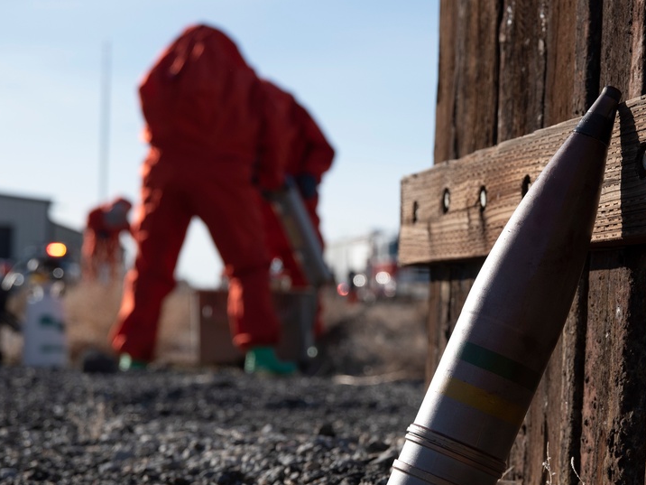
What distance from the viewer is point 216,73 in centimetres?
776

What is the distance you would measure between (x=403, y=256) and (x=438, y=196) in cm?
39

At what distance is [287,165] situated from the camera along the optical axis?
32.9 ft

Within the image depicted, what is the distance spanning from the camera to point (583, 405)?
2490 millimetres

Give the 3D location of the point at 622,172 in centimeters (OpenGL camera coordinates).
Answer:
(64, 15, -225)

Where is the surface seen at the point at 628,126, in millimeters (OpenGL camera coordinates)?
(653, 247, -2241)

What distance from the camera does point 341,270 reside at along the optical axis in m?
33.2

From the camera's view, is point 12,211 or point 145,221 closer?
point 145,221

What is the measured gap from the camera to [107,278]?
51.2 ft

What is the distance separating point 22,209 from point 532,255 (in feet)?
152

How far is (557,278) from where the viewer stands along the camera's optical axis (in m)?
2.21

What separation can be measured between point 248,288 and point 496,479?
19.8 feet

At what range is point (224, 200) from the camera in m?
7.92

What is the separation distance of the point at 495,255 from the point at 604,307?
0.33m

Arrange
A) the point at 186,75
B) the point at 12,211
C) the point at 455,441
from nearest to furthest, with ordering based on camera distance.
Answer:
the point at 455,441 → the point at 186,75 → the point at 12,211

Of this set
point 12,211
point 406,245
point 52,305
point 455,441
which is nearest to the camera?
point 455,441

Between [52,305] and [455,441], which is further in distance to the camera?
[52,305]

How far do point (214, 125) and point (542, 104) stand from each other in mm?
5238

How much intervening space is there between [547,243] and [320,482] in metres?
1.42

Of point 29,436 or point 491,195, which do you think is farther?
point 29,436

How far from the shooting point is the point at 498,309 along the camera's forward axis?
2.21m

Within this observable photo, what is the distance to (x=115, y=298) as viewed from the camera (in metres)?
11.8

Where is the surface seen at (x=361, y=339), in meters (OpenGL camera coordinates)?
(0.39, -0.97, -10.58)
